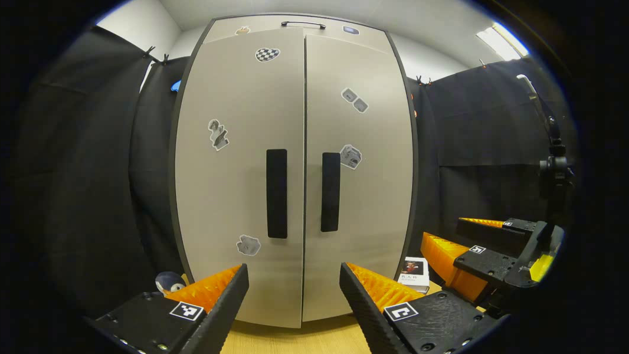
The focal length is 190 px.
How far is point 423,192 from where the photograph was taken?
103.4 centimetres

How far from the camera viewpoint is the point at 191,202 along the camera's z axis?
26.7cm

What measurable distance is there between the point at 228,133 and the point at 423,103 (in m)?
1.289

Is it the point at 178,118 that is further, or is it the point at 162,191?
the point at 162,191

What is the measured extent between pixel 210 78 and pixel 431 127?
50.20 inches

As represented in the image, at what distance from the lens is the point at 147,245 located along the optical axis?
1.985 feet

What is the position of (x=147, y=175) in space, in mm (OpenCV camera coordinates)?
(-773, -19, 623)

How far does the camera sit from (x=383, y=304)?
3.13 inches

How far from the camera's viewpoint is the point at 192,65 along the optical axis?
0.829 ft

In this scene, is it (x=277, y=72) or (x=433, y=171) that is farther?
(x=433, y=171)

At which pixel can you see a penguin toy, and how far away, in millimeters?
[169,282], 345 millimeters

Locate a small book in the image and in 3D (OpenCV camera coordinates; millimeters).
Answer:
(413,271), at (320, 331, 462)

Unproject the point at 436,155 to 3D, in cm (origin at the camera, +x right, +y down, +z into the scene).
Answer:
(82.1, -17.1, 107.0)

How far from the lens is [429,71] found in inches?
41.50

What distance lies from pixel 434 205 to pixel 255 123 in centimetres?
123.4

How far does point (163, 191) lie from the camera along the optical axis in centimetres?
67.6

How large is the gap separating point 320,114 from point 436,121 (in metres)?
1.184

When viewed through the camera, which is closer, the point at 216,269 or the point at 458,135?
the point at 216,269

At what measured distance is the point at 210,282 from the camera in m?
0.099
